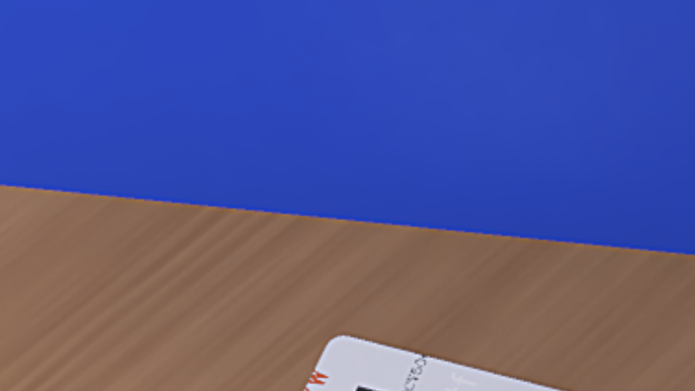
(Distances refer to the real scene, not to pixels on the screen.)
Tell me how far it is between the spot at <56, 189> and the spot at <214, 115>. 5.1cm
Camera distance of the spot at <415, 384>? 47.7cm
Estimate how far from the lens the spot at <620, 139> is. 46.3cm
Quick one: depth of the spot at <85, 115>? 50.0cm
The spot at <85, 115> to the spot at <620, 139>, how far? 11.1cm
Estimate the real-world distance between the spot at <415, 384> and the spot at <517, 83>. 6.3cm
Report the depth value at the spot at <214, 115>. 49.0cm
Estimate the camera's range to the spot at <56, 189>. 52.4cm
